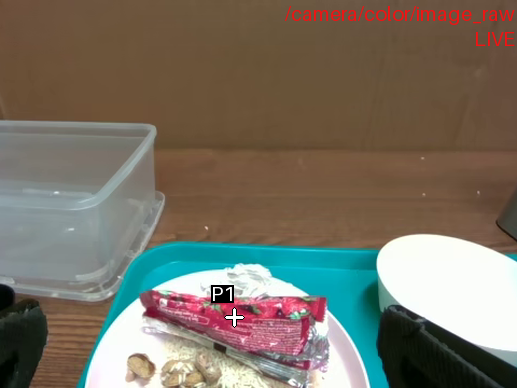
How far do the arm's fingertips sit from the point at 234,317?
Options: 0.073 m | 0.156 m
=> 0.156 m
